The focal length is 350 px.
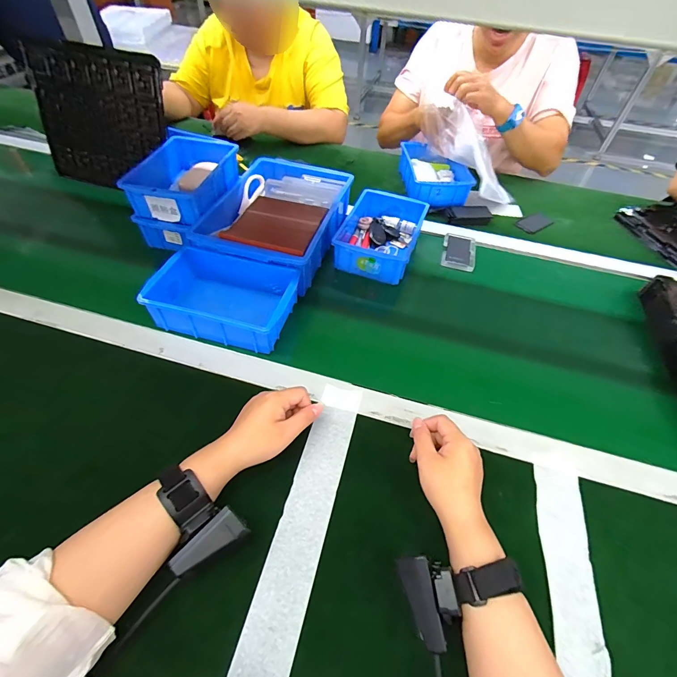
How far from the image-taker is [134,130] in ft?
2.266

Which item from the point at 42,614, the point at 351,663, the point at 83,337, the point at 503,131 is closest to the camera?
the point at 42,614

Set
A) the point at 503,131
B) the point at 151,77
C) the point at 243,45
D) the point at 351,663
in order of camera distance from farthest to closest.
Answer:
the point at 243,45, the point at 503,131, the point at 151,77, the point at 351,663

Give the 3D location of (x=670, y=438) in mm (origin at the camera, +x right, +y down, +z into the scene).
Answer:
(451, 136, 476)

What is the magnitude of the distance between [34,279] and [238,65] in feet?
2.624

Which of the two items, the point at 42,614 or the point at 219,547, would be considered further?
the point at 219,547

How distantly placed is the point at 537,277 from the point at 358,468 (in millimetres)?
498

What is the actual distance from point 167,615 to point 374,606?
0.191 m

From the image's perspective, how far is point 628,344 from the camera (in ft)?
1.763

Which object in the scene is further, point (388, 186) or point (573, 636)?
point (388, 186)

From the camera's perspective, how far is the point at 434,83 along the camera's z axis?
928mm

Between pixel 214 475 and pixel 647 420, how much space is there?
0.575 m

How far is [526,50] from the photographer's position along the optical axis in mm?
844

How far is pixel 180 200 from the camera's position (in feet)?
1.840

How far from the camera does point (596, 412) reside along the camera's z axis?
20.16 inches

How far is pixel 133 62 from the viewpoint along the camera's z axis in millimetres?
639

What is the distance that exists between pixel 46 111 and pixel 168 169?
296mm

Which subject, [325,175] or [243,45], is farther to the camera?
[243,45]

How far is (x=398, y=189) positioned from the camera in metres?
0.844

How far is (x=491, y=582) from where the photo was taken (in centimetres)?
29.8

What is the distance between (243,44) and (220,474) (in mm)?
1178

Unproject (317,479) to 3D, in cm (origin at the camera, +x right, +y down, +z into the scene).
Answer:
(-2.4, 16.2, 40.2)

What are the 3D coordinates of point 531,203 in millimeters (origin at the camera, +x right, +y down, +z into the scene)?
(445, -311, 806)
